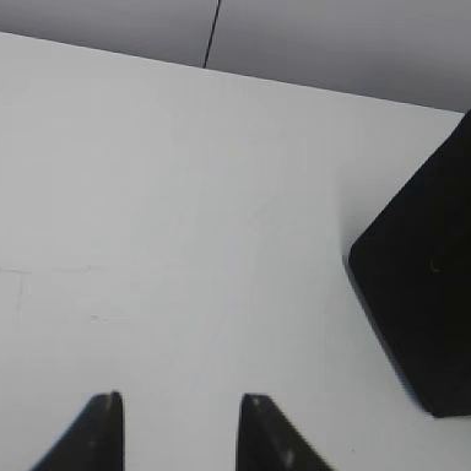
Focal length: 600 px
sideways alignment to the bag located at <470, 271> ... Right 17 cm
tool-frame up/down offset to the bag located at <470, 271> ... Down 5 cm
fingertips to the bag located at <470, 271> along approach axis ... 23 cm
